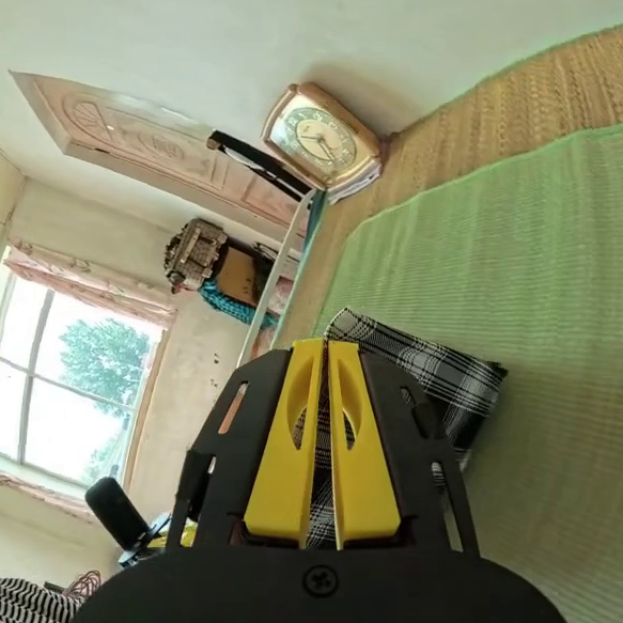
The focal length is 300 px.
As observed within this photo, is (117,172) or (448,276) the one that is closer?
(448,276)

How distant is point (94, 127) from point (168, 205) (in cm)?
84.7

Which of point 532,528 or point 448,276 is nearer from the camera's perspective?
point 532,528

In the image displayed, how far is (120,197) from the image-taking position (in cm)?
214.8

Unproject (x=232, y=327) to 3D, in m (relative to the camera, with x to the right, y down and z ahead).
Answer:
(-0.797, 0.151, 2.959)

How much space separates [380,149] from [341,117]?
0.15 m

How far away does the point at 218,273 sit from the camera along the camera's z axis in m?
2.28

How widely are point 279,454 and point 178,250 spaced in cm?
229.3

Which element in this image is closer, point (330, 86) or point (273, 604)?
point (273, 604)

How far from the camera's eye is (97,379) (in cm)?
254.4

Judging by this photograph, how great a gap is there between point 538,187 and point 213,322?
2.85 m

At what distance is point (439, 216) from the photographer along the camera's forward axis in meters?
0.52

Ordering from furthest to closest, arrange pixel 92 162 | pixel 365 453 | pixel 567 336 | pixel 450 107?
pixel 92 162 → pixel 450 107 → pixel 567 336 → pixel 365 453

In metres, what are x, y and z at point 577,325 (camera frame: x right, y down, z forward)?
(0.278, 0.005, 0.239)

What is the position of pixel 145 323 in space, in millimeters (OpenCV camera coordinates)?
(-1607, 78, 2670)

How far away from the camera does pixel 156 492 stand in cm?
262.2

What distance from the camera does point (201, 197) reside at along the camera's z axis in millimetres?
1858

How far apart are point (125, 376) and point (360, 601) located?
3280 mm

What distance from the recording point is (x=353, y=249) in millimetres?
794

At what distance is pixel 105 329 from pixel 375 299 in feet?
9.61

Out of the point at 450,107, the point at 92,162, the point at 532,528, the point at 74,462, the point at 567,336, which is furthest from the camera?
the point at 74,462

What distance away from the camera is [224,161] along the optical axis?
1433 mm

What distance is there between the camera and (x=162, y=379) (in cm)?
269.9
